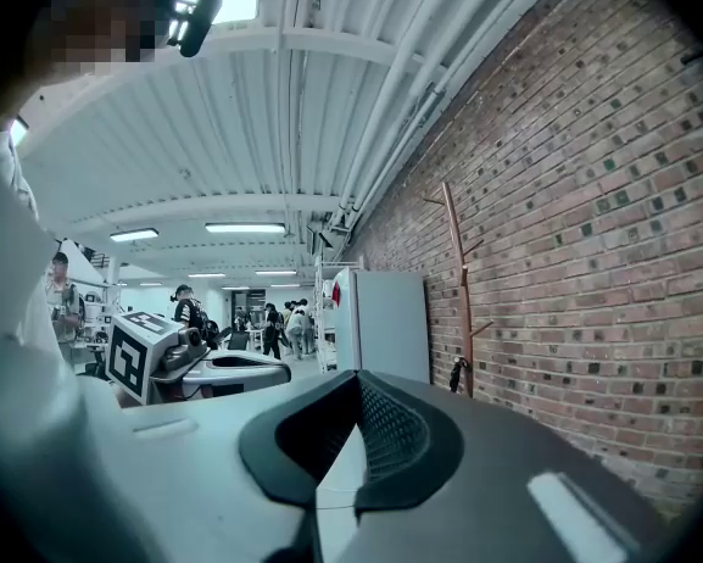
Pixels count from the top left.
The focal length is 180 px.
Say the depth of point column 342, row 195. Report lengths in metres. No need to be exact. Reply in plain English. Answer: Point column 342, row 195 sits 1.92 metres from the camera.
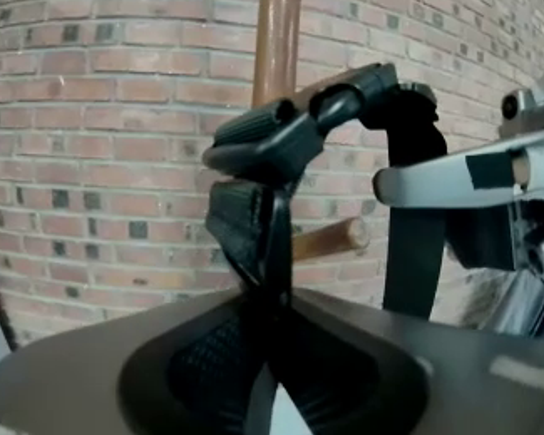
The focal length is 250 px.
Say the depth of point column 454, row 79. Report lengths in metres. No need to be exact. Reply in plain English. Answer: Point column 454, row 79 sits 0.55 metres from the camera.
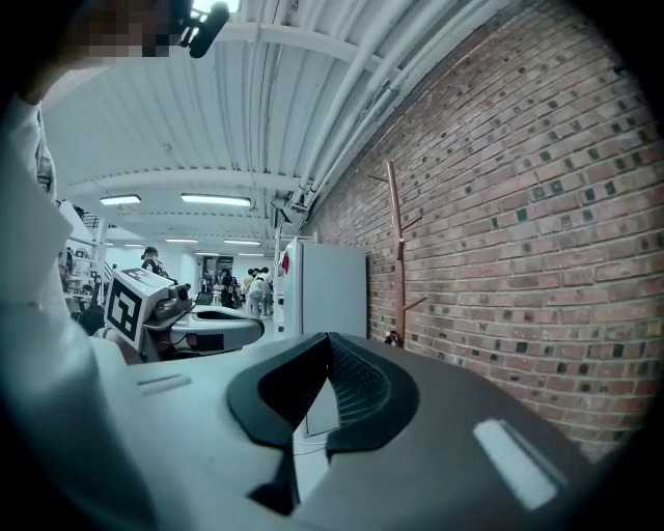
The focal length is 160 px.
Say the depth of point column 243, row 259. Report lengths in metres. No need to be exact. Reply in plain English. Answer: Point column 243, row 259 sits 4.26 metres from the camera.
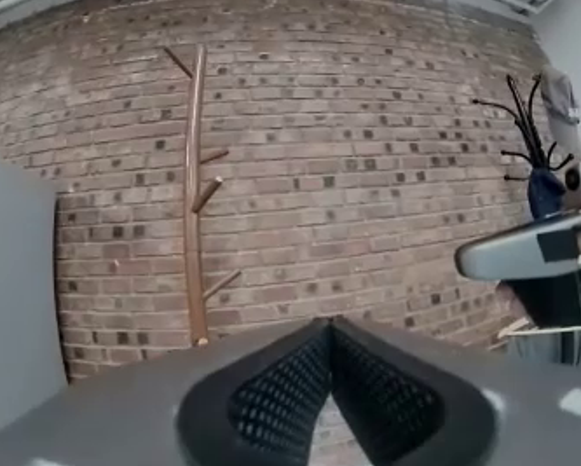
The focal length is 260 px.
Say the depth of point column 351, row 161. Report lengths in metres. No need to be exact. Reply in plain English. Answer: Point column 351, row 161 sits 0.88 metres from the camera.
